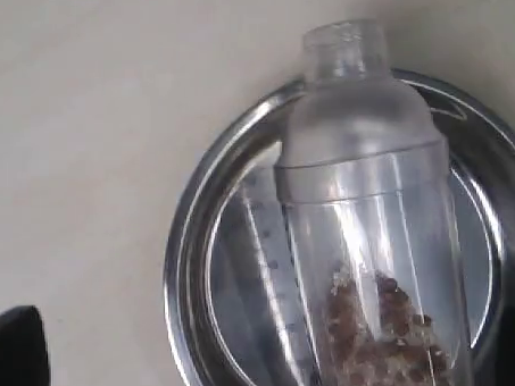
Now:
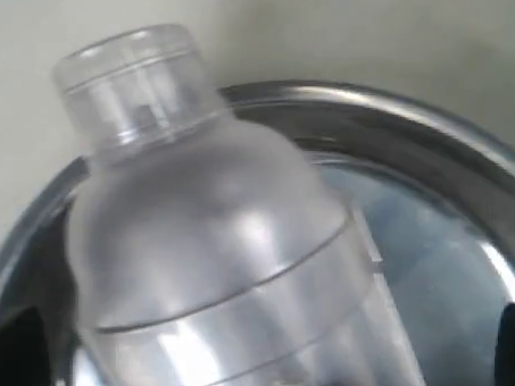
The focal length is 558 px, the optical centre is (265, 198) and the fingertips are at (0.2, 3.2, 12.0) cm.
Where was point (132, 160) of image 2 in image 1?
[335, 86]
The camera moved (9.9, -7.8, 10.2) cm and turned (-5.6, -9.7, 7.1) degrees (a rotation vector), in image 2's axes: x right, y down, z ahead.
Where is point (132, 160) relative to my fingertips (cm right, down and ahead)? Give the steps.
Same point in image 1: (335, 86)
Lens distortion: small
Without the rotation = (335, 86) rotated by (5.6, 9.7, -7.1) degrees = (418, 8)
Parallax in x = 418 − 132 = 286 px
Pixels from centre = 418 − 265 = 153 px
Depth = (focal length × move right − pixels from centre × move ahead) ÷ parallax = (558 × 9.9 − 153 × 10.2) ÷ 286 = (5524.2 − 1560.6) ÷ 286 = 3963.6 ÷ 286 = 13.9 cm
Right of the camera = (x − centre x) × depth ÷ focal length = (132 − 265) × 13.9 ÷ 558 = -3.3 cm
Down from the camera = (y − centre y) × depth ÷ focal length = (160 − 198) × 13.9 ÷ 558 = -0.9 cm
Offset = (right, down, depth) − fingertips = (-3.3, -0.9, 13.9) − (0.2, 3.2, 12.0) = (-3.5, -4.1, 1.9) cm
Between the fingers? no
